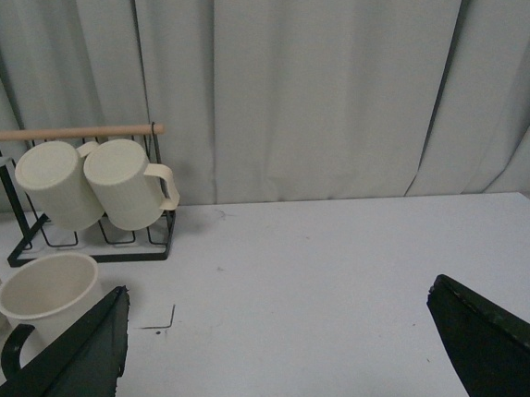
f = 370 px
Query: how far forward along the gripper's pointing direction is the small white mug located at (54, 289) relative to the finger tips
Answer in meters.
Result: 0.231 m
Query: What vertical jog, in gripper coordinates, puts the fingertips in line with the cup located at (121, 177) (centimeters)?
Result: down: 11.3 cm
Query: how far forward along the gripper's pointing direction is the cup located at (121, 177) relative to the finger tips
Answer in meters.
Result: 0.304 m
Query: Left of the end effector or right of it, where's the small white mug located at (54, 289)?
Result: left
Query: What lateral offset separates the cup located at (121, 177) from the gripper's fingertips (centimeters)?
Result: left: 13.8 cm
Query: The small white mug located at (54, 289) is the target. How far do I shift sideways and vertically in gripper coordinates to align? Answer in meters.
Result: left: 0.211 m and down: 0.217 m
